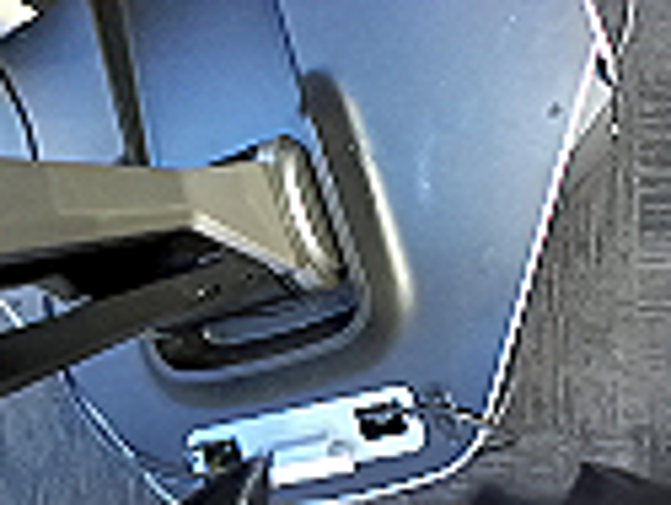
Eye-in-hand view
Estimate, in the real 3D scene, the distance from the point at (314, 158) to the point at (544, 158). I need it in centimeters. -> 18.4 centimeters.
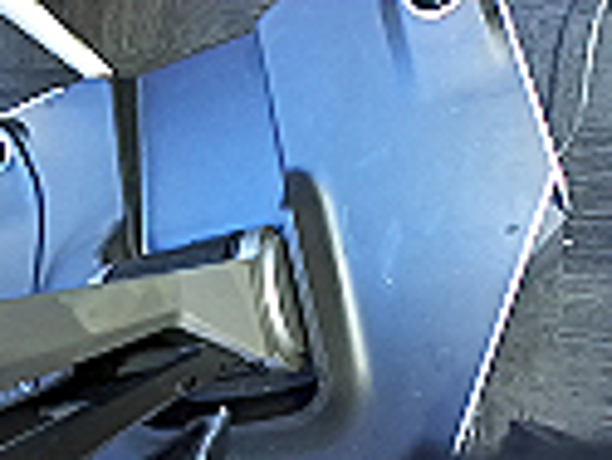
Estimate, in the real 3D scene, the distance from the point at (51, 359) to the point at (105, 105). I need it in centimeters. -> 42.4 centimeters.
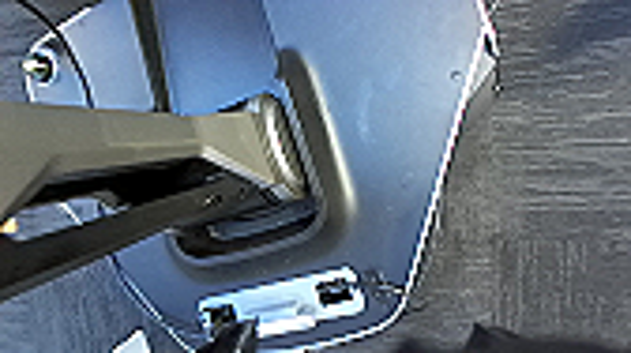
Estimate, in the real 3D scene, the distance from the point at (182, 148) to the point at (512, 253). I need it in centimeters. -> 65.2 centimeters.
